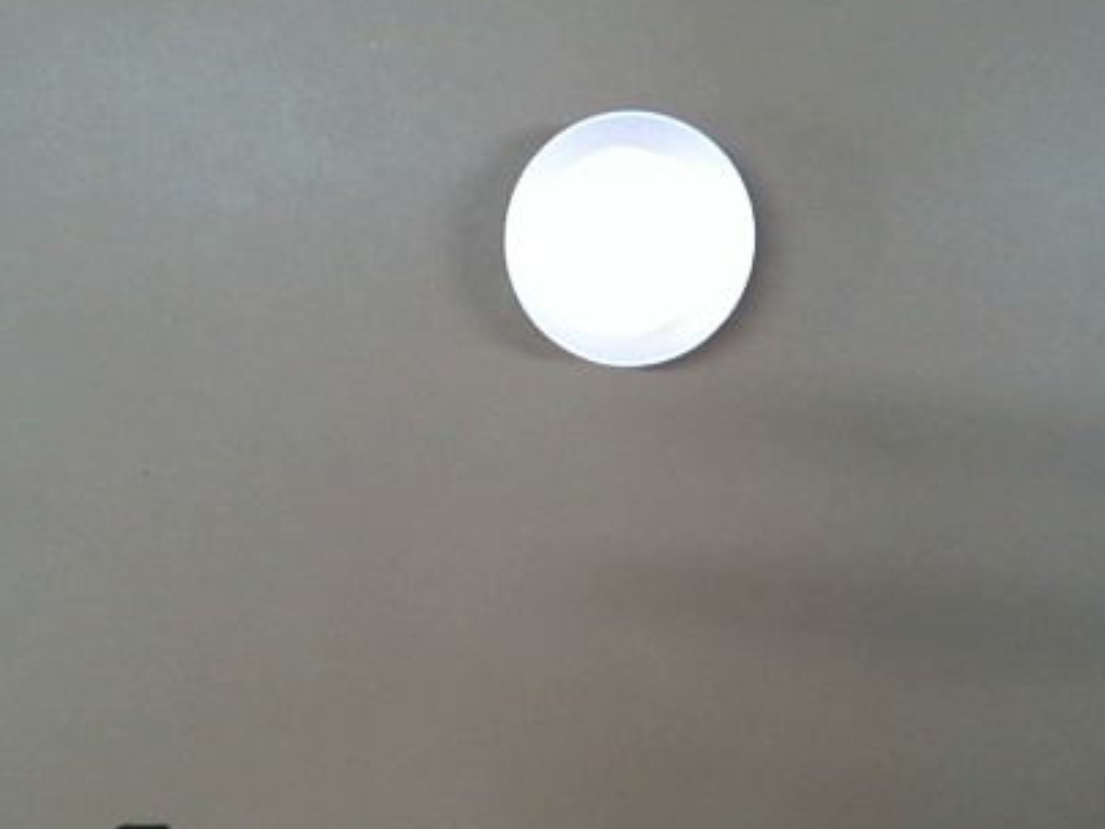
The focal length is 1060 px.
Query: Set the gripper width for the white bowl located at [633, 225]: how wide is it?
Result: roughly 124 mm
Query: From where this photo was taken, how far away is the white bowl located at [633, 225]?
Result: roughly 538 mm
